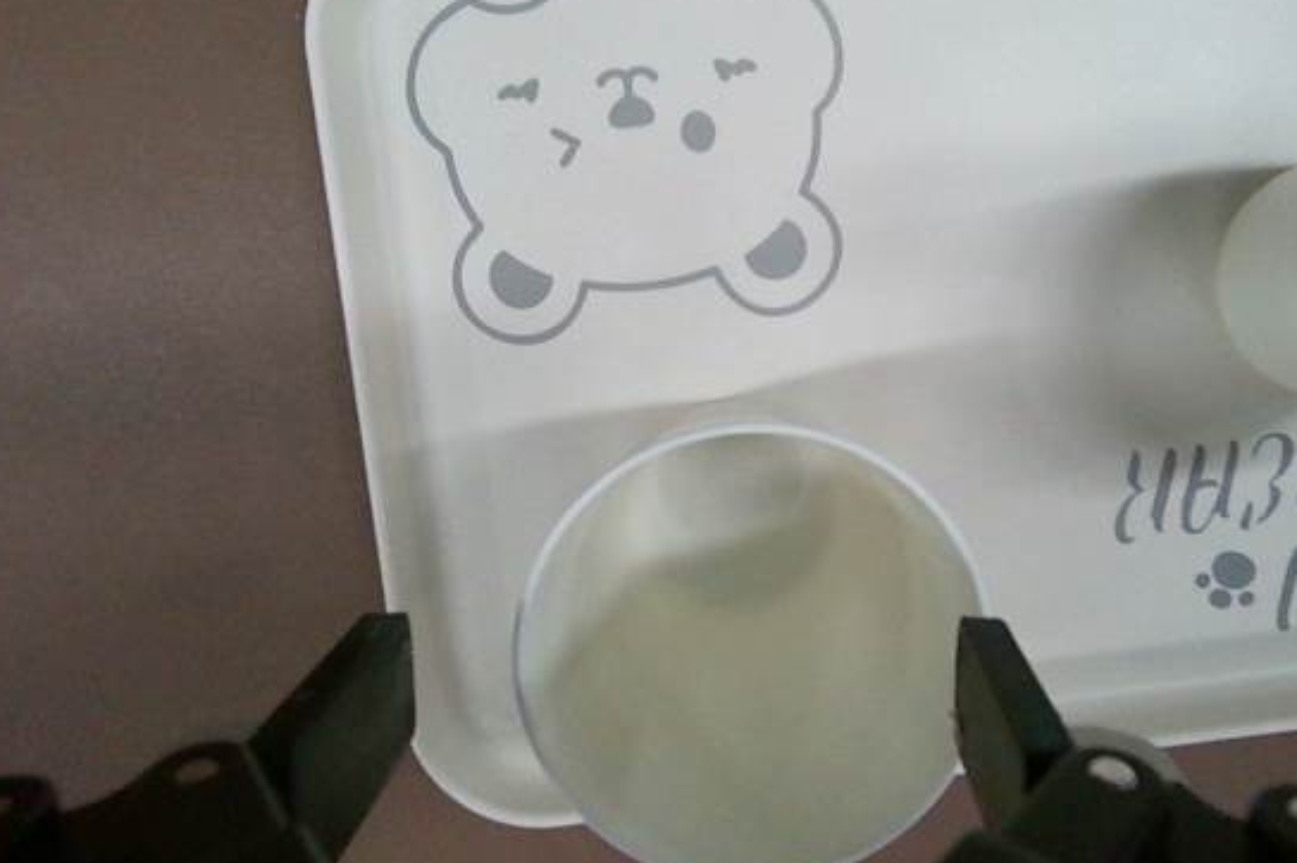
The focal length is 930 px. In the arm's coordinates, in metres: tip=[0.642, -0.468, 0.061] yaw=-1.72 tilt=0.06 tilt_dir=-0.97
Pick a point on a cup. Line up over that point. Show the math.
Cup: pixel (742, 606)
Spot straight below the gripper: (689, 560)
Gap right in the image ~ 0.013 m
Gap up in the image ~ -0.011 m
Image right, in the arm's axes = (cos(yaw), sin(yaw)) = (cos(-1.72), sin(-1.72)) = (-0.149, -0.989)
Image up, in the arm's axes = (-sin(yaw), cos(yaw)) = (0.989, -0.149)
Move = gap right * image right + gap up * image up = 0.013 * (-0.149, -0.989) + (-0.011) * (0.989, -0.149) = (-0.013, -0.011) m
New position = tip + move = (0.642, -0.468) + (-0.013, -0.011) = (0.629, -0.479) m
Length of the move = sqrt((-0.013)**2 + (-0.011)**2) = 0.017 m
Already lined up (within 0.02 m)? 0.017 < 0.02, so yes
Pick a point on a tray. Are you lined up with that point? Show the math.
Tray: pixel (873, 146)
Spot straight below the gripper: (689, 560)
Gap right in the image ~ 0.047 m
Gap up in the image ~ 0.100 m
Image right, in the arm's axes = (cos(yaw), sin(yaw)) = (cos(-1.72), sin(-1.72)) = (-0.149, -0.989)
Image up, in the arm's axes = (-sin(yaw), cos(yaw)) = (0.989, -0.149)
Move = gap right * image right + gap up * image up = 0.047 * (-0.149, -0.989) + 0.100 * (0.989, -0.149) = (0.092, -0.061) m
New position = tip + move = (0.642, -0.468) + (0.092, -0.061) = (0.734, -0.529) m
Length of the move = sqrt(0.092**2 + (-0.061)**2) = 0.110 m
Lined up (within 0.02 m)? 0.110 >= 0.02, so no
